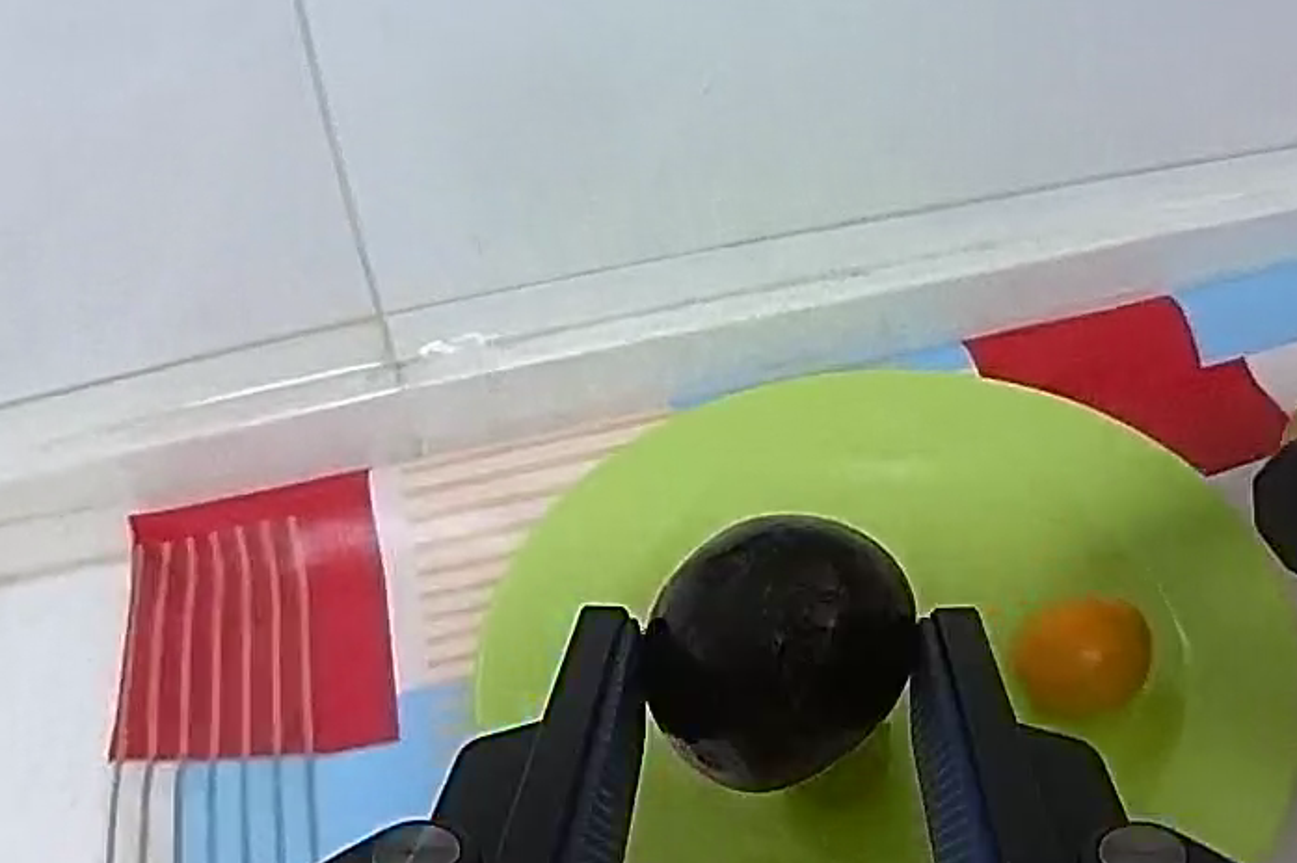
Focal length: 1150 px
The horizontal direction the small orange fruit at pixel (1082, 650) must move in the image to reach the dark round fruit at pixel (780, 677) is left.
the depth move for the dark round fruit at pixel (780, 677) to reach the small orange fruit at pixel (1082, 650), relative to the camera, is farther
